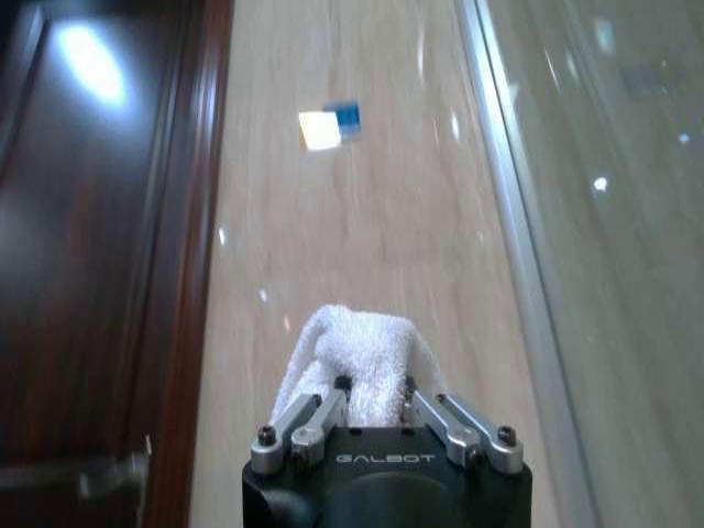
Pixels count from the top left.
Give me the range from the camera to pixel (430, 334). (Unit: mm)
558
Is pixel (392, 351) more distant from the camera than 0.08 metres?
Yes.
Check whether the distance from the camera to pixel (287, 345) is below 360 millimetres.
No.
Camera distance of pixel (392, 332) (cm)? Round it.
20
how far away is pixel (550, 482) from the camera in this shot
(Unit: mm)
477
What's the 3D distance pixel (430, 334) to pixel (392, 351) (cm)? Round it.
38
